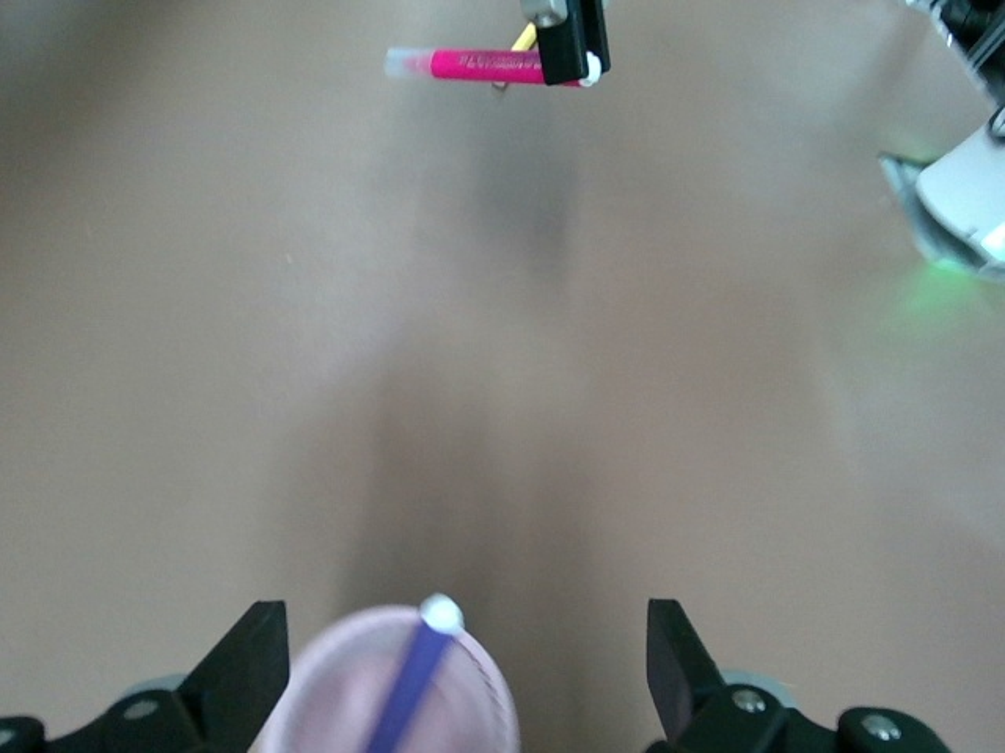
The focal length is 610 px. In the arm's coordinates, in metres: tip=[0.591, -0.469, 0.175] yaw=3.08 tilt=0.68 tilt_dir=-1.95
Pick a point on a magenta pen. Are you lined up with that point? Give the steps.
Magenta pen: at (479, 66)
Where the gripper would land if lowered vertically: (423, 664)
Offset right in the picture: about 0.011 m
Offset up in the picture: about 0.352 m
Picture right, in the arm's axes = (cos(yaw), sin(yaw)) = (cos(3.08), sin(3.08)) = (-0.998, 0.062)
Picture up, in the arm's axes = (-sin(yaw), cos(yaw)) = (-0.062, -0.998)
Move = offset right * picture right + offset up * picture up = 0.011 * (-0.998, 0.062) + 0.352 * (-0.062, -0.998) = (-0.033, -0.351) m
Goal = tip + move = (0.591, -0.469) + (-0.033, -0.351) = (0.558, -0.820) m
Length of the move = sqrt((-0.033)^2 + (-0.351)^2) = 0.353 m
Lined up (within 0.02 m)? 0.353 >= 0.02, so no
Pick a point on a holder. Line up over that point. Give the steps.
Holder: at (473, 706)
Where the gripper would land if lowered vertically: (423, 664)
Offset right in the picture: about 0.023 m
Offset up in the picture: about -0.016 m
Picture right, in the arm's axes = (cos(yaw), sin(yaw)) = (cos(3.08), sin(3.08)) = (-0.998, 0.062)
Picture up, in the arm's axes = (-sin(yaw), cos(yaw)) = (-0.062, -0.998)
Move = offset right * picture right + offset up * picture up = 0.023 * (-0.998, 0.062) + (-0.016) * (-0.062, -0.998) = (-0.022, 0.017) m
Goal = tip + move = (0.591, -0.469) + (-0.022, 0.017) = (0.569, -0.452) m
Length of the move = sqrt((-0.022)^2 + 0.017^2) = 0.028 m
Lined up to begin with (within 0.02 m)? 0.028 >= 0.02, so no
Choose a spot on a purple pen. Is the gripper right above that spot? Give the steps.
Purple pen: at (415, 689)
Where the gripper would land if lowered vertically: (423, 664)
Offset right in the picture: about -0.002 m
Offset up in the picture: about -0.009 m
Picture right, in the arm's axes = (cos(yaw), sin(yaw)) = (cos(3.08), sin(3.08)) = (-0.998, 0.062)
Picture up, in the arm's axes = (-sin(yaw), cos(yaw)) = (-0.062, -0.998)
Move = offset right * picture right + offset up * picture up = -0.002 * (-0.998, 0.062) + (-0.009) * (-0.062, -0.998) = (0.003, 0.009) m
Goal = tip + move = (0.591, -0.469) + (0.003, 0.009) = (0.594, -0.460) m
Length of the move = sqrt(0.003^2 + 0.009^2) = 0.009 m
Lined up (within 0.02 m)? 0.009 < 0.02, so yes
